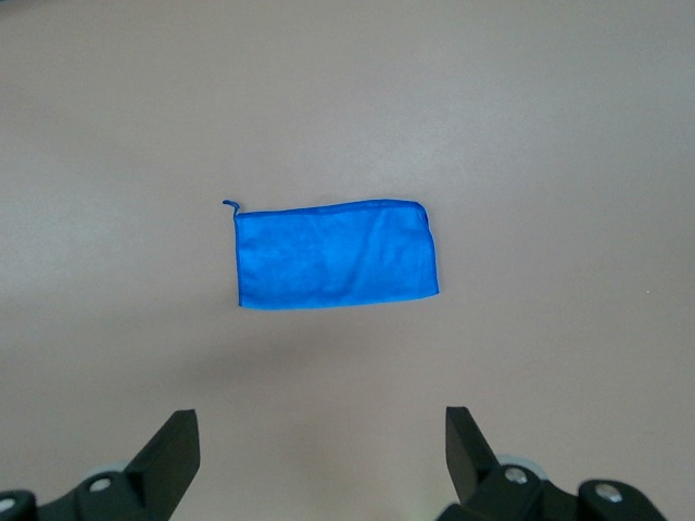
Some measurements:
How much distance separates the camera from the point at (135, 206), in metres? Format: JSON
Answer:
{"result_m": 0.627}
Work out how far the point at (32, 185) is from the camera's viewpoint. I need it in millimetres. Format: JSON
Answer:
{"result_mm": 626}
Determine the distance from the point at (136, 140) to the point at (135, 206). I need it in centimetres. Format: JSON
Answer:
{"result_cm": 9.7}
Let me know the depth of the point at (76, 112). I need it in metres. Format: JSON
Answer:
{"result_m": 0.612}
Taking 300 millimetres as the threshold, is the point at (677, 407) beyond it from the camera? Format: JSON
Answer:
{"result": true}
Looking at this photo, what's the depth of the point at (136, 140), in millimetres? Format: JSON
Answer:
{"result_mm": 615}
